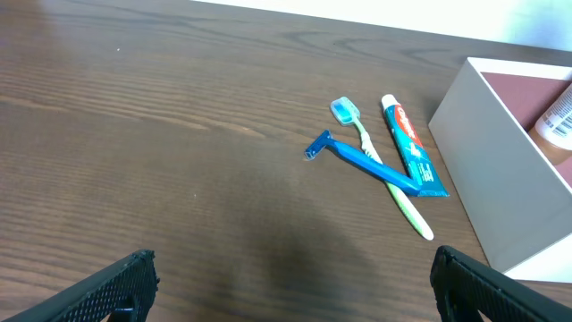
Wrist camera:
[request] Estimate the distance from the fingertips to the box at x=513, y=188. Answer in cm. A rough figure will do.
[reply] Roughly 21cm
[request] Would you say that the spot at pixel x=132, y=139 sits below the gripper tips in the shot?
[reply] No
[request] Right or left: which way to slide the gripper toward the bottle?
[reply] Right
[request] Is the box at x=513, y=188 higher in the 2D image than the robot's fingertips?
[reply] Yes
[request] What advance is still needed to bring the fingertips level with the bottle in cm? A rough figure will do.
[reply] Roughly 22cm
